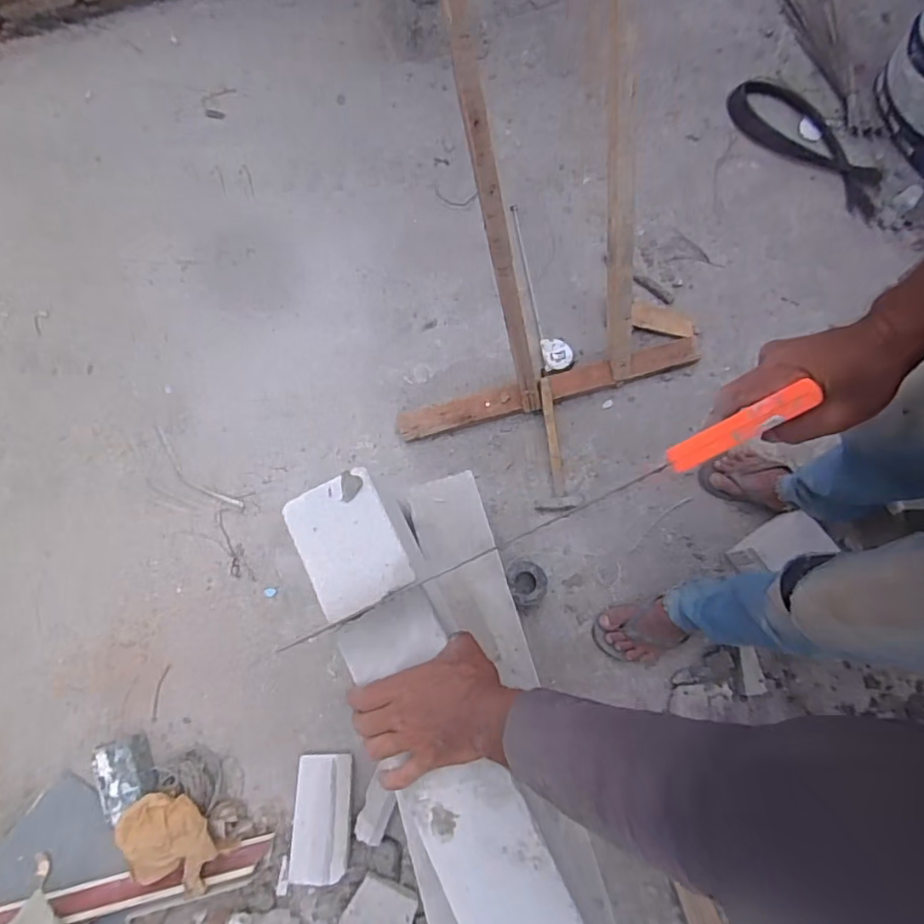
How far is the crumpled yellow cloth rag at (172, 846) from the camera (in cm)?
98.2
